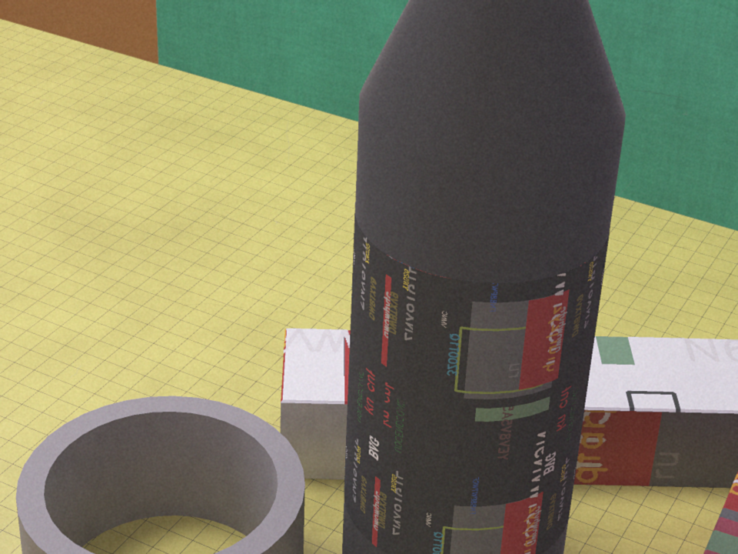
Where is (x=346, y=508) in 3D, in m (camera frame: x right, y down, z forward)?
(-0.008, 0.077, 0.520)

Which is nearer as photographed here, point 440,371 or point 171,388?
point 440,371

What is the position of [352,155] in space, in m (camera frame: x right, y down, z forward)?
(-0.008, -0.063, 0.805)

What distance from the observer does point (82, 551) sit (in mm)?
485

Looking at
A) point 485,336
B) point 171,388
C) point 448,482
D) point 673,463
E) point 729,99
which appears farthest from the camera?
point 729,99

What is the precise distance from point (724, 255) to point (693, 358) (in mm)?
147

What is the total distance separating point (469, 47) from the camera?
0.411m

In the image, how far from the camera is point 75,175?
0.776 metres

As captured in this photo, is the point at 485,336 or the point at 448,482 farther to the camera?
the point at 448,482

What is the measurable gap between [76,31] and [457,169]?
9.206 feet

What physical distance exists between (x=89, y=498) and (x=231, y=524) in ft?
0.172

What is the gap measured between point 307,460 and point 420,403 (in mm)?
133

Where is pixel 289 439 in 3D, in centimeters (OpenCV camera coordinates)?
(-2.9, 6.0, 58.0)

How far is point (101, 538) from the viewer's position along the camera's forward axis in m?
0.560

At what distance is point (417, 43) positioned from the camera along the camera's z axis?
1.379 feet

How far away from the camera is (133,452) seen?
1.809 feet

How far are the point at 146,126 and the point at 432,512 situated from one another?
0.396 m

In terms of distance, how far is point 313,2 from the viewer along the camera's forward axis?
1.098m

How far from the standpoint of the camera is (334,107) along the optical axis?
1132mm

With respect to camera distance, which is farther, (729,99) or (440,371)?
(729,99)

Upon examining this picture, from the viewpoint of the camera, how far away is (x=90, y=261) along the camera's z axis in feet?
2.334

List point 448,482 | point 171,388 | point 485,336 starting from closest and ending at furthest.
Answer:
point 485,336 → point 448,482 → point 171,388

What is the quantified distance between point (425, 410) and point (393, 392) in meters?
0.011
